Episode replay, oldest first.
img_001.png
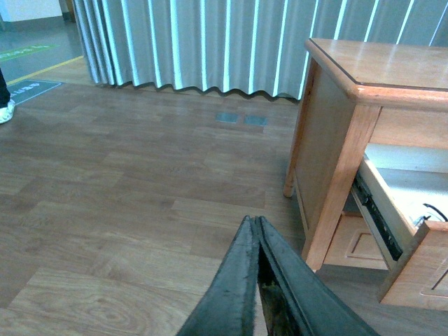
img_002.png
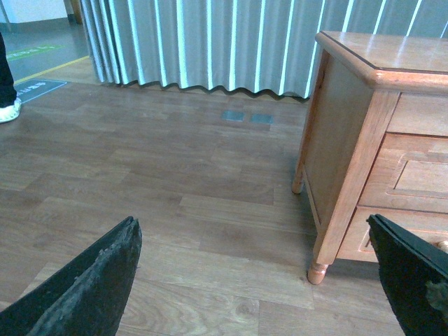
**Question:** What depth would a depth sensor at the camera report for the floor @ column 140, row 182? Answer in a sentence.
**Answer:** It's about 103.6 cm away.

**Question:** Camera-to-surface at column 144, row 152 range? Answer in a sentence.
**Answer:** It's 122.5 cm away.

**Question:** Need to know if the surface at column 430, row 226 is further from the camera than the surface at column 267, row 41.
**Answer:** no

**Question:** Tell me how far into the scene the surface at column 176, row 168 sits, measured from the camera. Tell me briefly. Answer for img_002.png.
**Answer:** Looks like 112.3 cm.

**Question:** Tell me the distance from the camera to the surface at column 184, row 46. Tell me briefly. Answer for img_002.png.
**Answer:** 175.9 cm from the camera.

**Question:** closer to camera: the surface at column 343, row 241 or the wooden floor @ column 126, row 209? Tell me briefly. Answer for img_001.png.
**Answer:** The surface at column 343, row 241, I think.

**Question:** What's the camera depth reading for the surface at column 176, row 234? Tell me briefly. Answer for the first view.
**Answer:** About 84.8 cm from the camera.

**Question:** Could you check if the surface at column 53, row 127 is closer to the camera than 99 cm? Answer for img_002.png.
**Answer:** no

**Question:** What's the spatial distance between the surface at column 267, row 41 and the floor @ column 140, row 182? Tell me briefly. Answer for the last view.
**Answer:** About 123.6 cm, straight-line.

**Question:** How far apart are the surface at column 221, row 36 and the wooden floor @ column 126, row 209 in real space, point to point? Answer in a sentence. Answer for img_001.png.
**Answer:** The distance is about 127.1 cm.

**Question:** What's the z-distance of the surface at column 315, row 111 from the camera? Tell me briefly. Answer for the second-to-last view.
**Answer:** Depth: 68.3 cm.

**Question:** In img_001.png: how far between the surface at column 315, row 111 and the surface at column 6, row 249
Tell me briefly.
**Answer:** Just about 91.6 cm.

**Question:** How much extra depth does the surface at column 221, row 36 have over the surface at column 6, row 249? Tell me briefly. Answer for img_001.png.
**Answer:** By about 92.9 cm.

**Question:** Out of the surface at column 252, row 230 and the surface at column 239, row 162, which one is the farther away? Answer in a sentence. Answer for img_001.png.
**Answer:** The surface at column 239, row 162 is the more distant one.

